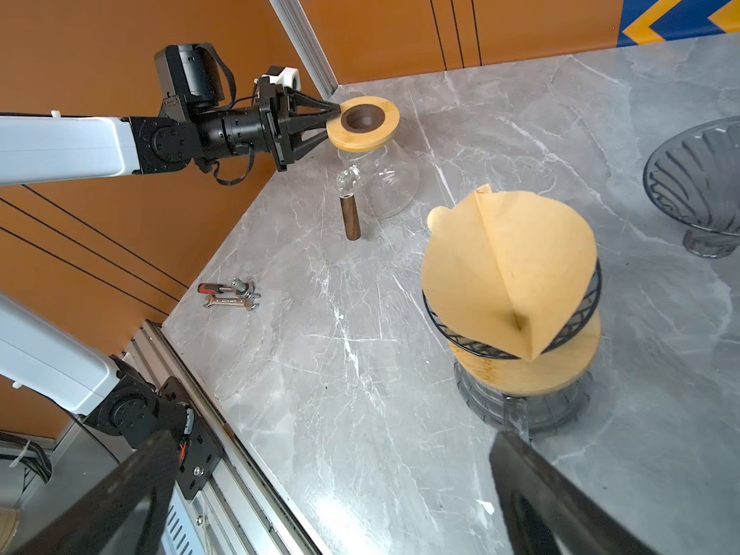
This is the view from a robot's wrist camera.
breadth of the tan paper coffee filter at (510, 253):
9 centimetres
camera range to the tan paper coffee filter at (510, 253):
21 centimetres
the wooden disc at (522, 378) camera depth:
21 centimetres
